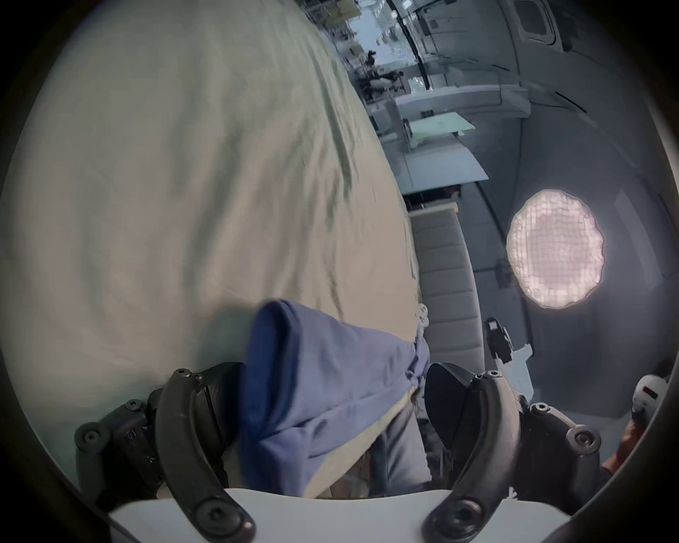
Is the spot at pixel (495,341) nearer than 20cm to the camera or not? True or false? False
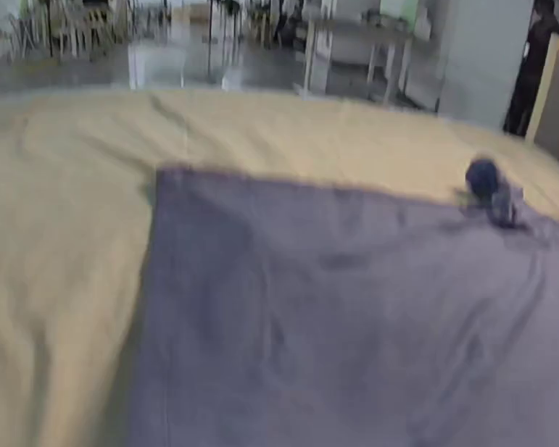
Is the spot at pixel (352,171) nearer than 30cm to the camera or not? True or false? False
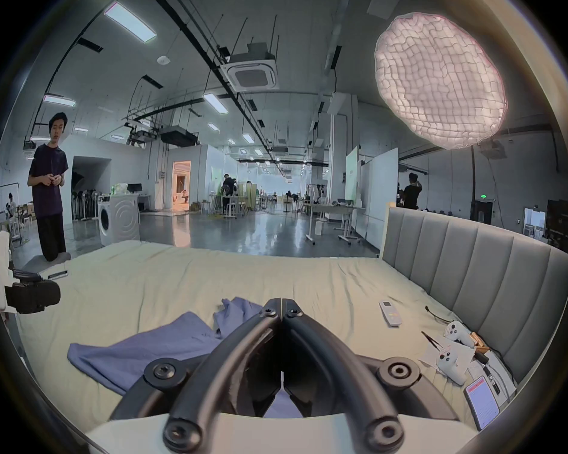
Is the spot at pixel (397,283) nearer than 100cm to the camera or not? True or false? True
